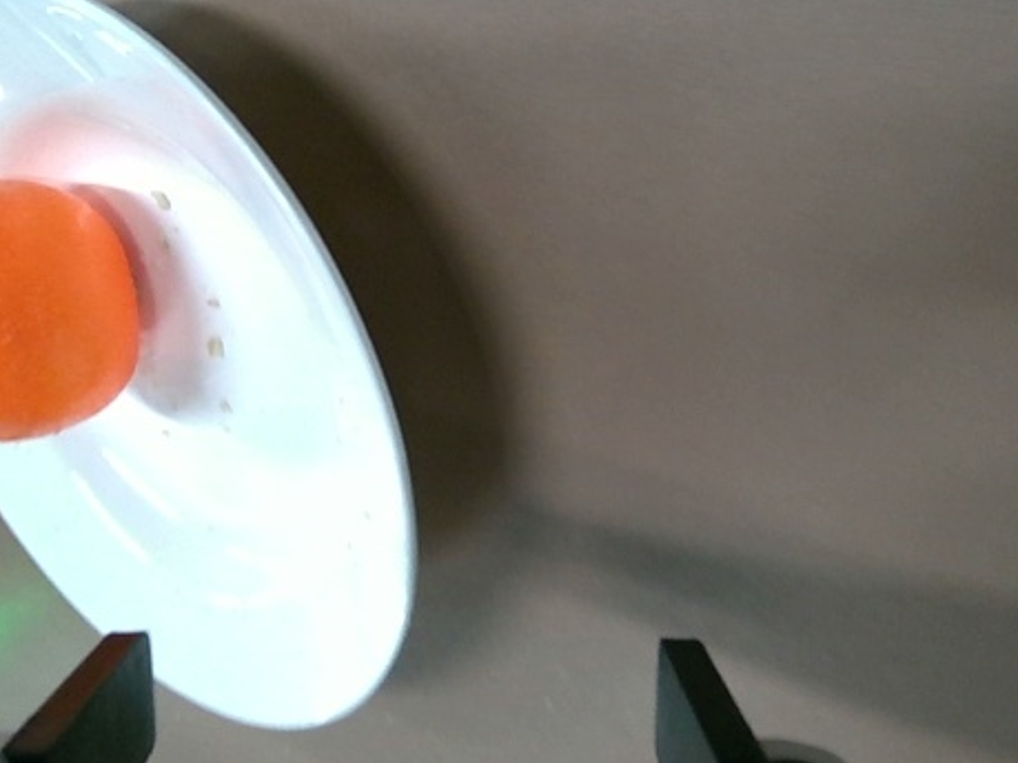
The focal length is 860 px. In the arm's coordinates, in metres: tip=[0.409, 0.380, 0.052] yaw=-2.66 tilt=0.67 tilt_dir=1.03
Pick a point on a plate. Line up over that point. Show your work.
Plate: pixel (262, 542)
Spot straight below the gripper: (547, 513)
Offset right in the picture ≈ -0.089 m
Offset up in the picture ≈ -0.038 m
Picture right, in the arm's axes = (cos(yaw), sin(yaw)) = (cos(-2.66), sin(-2.66)) = (-0.886, -0.463)
Picture up, in the arm's axes = (-sin(yaw), cos(yaw)) = (0.463, -0.886)
Move = offset right × picture right + offset up × picture up = -0.089 × (-0.886, -0.463) + (-0.038) × (0.463, -0.886) = (0.061, 0.075) m
Goal = tip + move = (0.409, 0.380) + (0.061, 0.075) = (0.470, 0.455) m
Distance to move = √(0.061² + 0.075²) = 0.097 m
Lined up before moving (within 0.02 m)? 0.097 ≥ 0.02, so no
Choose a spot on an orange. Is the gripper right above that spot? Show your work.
Orange: pixel (12, 311)
Spot straight below the gripper: (547, 513)
Offset right in the picture ≈ -0.123 m
Offset up in the picture ≈ 0.044 m
Picture right, in the arm's axes = (cos(yaw), sin(yaw)) = (cos(-2.66), sin(-2.66)) = (-0.886, -0.463)
Picture up, in the arm's axes = (-sin(yaw), cos(yaw)) = (0.463, -0.886)
Move = offset right × picture right + offset up × picture up = -0.123 × (-0.886, -0.463) + 0.044 × (0.463, -0.886) = (0.129, 0.018) m
Goal = tip + move = (0.409, 0.380) + (0.129, 0.018) = (0.538, 0.398) m
Distance to move = √(0.129² + 0.018²) = 0.130 m
Lined up (within 0.02 m)? 0.130 ≥ 0.02, so no
